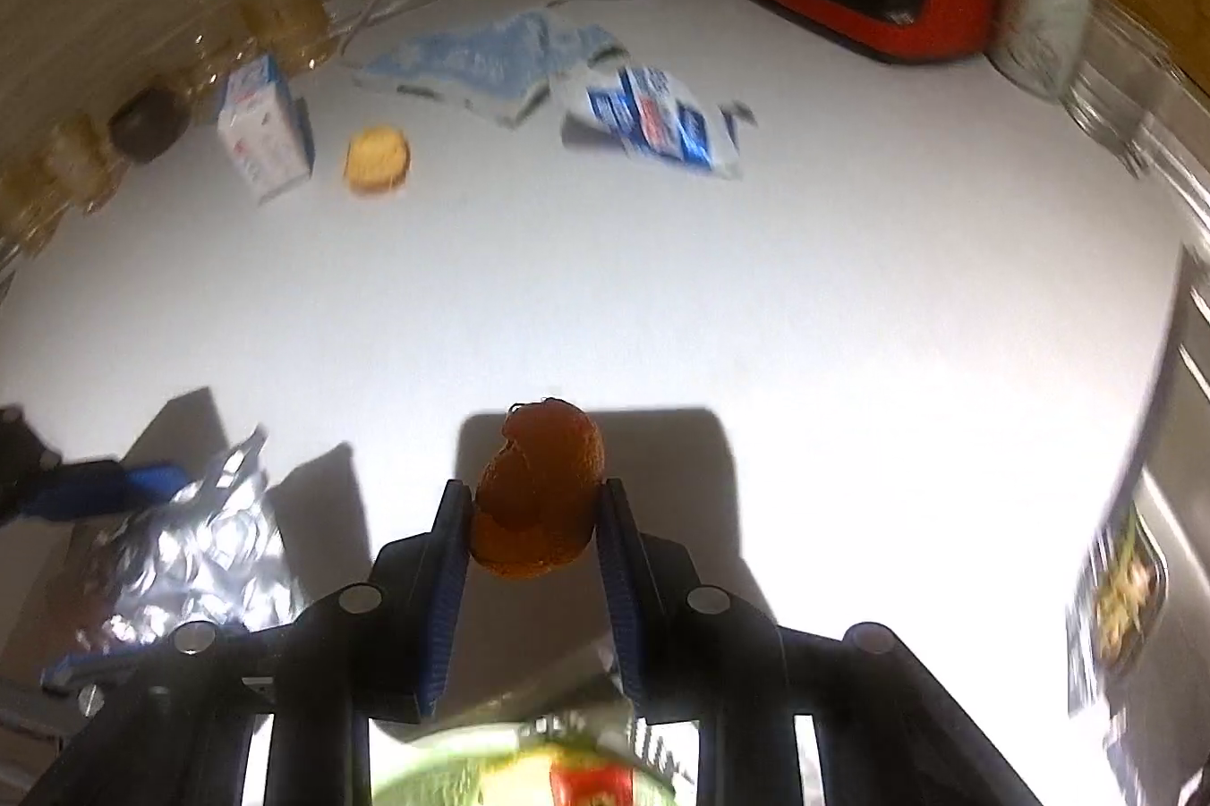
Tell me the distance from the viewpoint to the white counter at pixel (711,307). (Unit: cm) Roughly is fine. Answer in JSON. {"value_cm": 22}
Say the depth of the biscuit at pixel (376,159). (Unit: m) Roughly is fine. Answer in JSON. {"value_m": 0.30}
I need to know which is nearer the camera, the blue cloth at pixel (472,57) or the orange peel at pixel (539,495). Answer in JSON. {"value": "orange peel"}
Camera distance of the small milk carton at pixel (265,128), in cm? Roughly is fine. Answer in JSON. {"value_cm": 28}
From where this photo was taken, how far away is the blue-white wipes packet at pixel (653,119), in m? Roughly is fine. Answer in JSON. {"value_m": 0.27}
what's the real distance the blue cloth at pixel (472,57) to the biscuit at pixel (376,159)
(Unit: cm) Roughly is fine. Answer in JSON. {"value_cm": 12}
